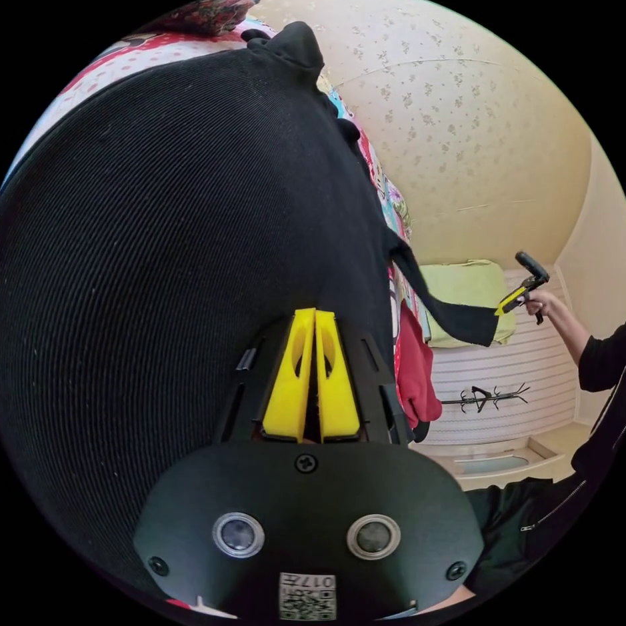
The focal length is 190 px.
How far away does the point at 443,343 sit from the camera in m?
1.85

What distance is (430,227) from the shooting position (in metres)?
1.53

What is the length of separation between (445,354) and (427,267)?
111.6 centimetres

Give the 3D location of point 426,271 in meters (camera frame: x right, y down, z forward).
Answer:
(1.385, -0.520, 2.011)

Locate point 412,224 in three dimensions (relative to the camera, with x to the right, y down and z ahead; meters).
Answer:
(0.955, -0.860, 1.541)

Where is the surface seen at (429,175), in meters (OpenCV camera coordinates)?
(0.891, -1.067, 1.046)

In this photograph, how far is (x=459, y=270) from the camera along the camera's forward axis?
6.011 feet

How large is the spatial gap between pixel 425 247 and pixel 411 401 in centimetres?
196.6

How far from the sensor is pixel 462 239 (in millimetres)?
1546

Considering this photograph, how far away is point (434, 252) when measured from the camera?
182.9cm

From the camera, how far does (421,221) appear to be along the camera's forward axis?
4.863 ft

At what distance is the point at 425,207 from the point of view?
1.33 m

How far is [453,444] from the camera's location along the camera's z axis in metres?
1.64

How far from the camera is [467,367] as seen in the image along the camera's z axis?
1.79 m
